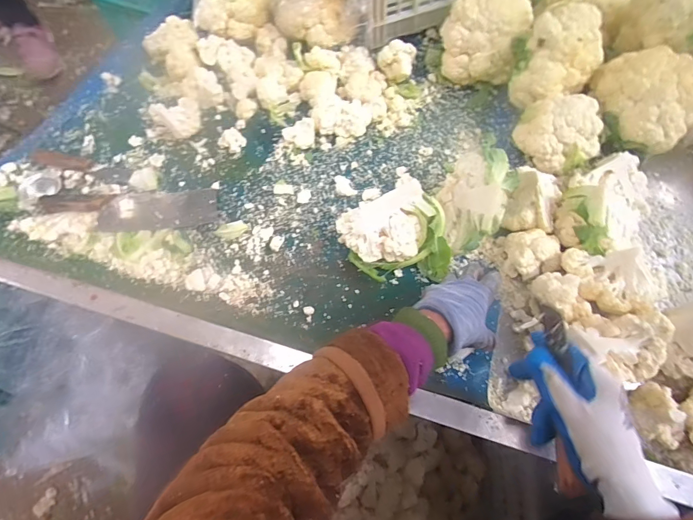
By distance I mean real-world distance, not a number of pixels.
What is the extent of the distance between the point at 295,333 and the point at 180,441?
179mm

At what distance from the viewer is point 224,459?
27.1 centimetres

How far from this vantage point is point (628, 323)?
0.422m

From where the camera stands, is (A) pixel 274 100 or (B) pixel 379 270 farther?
(A) pixel 274 100

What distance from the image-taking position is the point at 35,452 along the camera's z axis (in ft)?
2.300

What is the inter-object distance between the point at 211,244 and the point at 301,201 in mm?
156

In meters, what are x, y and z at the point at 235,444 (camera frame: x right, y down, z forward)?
(-0.080, 0.134, 0.278)

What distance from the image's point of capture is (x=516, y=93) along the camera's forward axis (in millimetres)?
685

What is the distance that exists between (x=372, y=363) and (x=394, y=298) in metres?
0.216

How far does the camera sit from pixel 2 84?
136.0 centimetres

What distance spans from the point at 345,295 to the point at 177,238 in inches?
10.61

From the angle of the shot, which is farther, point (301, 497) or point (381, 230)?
point (381, 230)

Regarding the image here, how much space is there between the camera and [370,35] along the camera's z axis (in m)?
0.780

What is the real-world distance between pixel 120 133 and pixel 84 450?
568 mm

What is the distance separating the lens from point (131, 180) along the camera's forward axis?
66.5 cm

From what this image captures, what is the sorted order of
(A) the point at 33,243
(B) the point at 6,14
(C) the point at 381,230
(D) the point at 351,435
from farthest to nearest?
(B) the point at 6,14, (A) the point at 33,243, (C) the point at 381,230, (D) the point at 351,435

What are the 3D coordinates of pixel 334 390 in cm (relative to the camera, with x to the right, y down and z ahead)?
(-1.0, 11.4, 33.2)

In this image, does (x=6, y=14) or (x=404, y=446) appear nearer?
(x=404, y=446)

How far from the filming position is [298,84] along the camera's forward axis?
2.443 feet

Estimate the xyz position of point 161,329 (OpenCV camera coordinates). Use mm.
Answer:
(-233, 89, 494)

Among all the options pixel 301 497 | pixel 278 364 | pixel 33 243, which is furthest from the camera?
pixel 33 243

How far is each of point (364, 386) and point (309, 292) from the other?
24.2 cm

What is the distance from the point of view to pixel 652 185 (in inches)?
25.66
